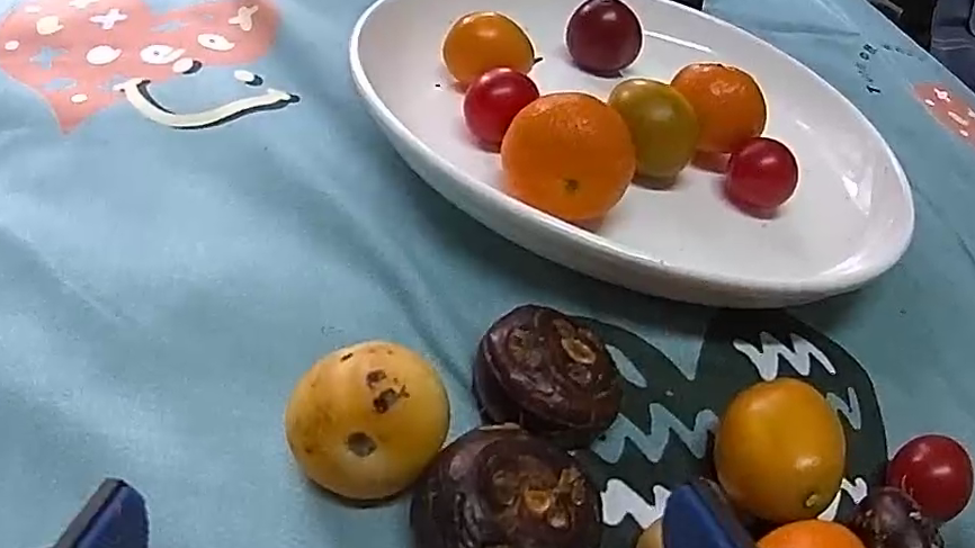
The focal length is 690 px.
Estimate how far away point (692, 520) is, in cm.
10.1
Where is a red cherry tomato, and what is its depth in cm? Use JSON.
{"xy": [929, 477], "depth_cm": 15.8}
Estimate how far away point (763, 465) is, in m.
0.153
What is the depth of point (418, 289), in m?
0.213
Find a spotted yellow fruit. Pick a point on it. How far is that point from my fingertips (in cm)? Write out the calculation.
Where the fingertips would meet: at (401, 472), depth: about 13.1 cm
Spotted yellow fruit: at (366, 421), depth: about 15.0 cm
Ahead = object depth - fingertip depth = 15.0 - 13.1 = 1.9 cm
Right of the fingertips: about -0.8 cm
Down from the fingertips: about -0.7 cm
Straight-line distance = sqrt(ahead^2 + right^2 + down^2) = sqrt(1.9^2 + (-0.8)^2 + (-0.7)^2) = 2.2 cm
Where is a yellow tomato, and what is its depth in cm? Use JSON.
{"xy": [780, 449], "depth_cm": 15.2}
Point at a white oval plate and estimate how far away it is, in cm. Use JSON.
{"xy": [628, 269], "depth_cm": 19.4}
